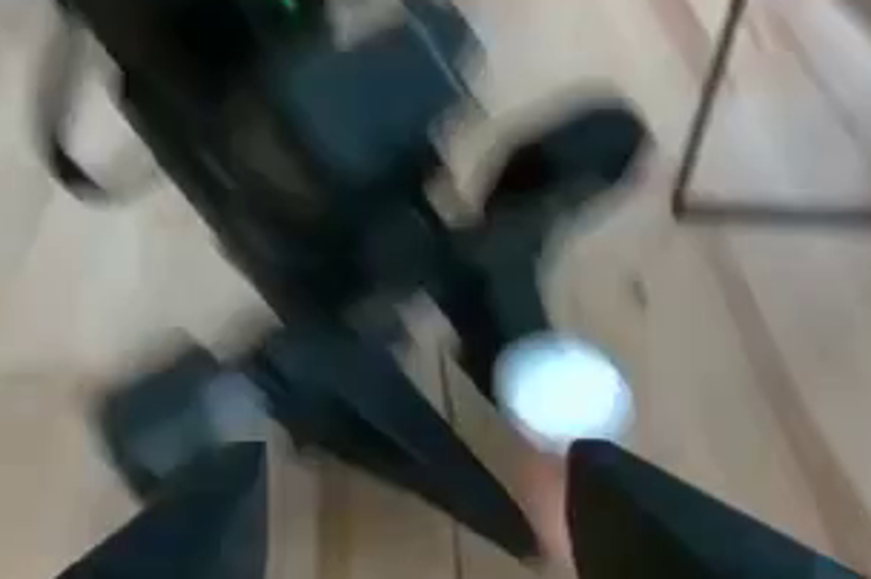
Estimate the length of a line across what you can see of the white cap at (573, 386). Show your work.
True size ≈ 2.9 cm
Opposite edges: (500, 403), (624, 376)
Size in the image = √((624 - 500)² + (403 - 376)²) = 127 px
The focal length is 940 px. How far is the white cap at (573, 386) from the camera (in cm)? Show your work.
Distance from the camera = focal length · true size / size in the image = 940 · 2.9 / 127 = 21.5 cm
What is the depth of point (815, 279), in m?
0.393
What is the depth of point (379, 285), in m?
0.267
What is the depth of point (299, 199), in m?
0.243
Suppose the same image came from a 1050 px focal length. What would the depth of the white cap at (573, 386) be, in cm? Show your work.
Distance from the camera = focal length · true size / size in the image = 1050 · 2.9 / 127 = 24.0 cm
